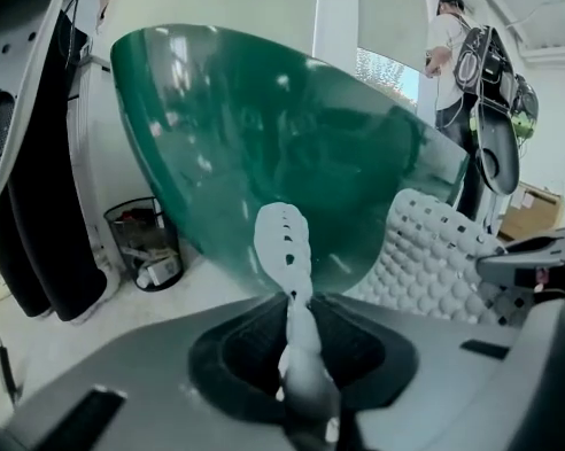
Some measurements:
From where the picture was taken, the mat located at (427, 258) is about 7.8 in away.
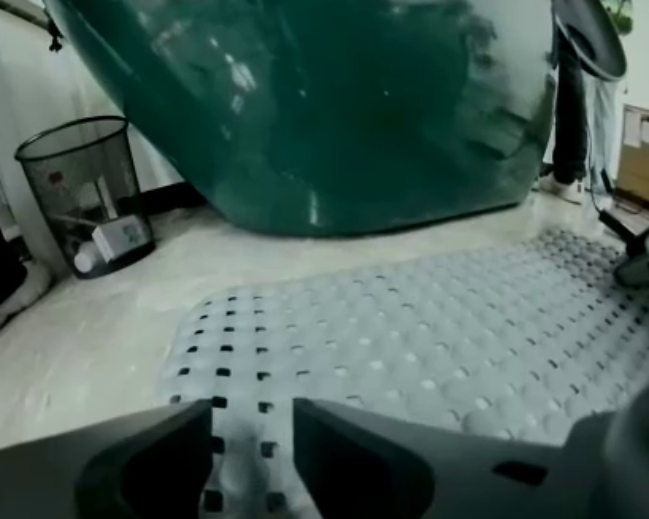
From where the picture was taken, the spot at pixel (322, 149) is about 11.9 in away.
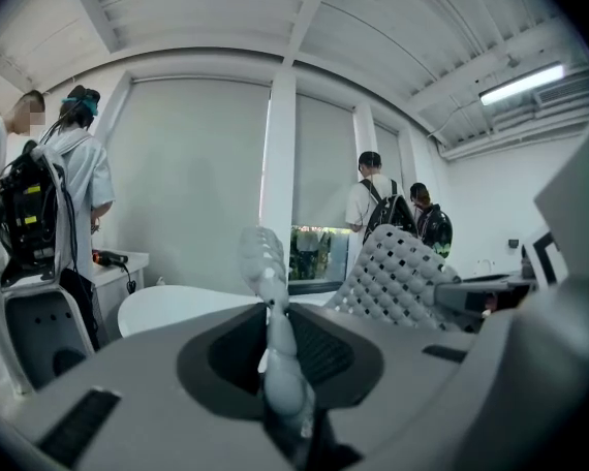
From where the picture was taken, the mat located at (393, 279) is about 9.9 in away.
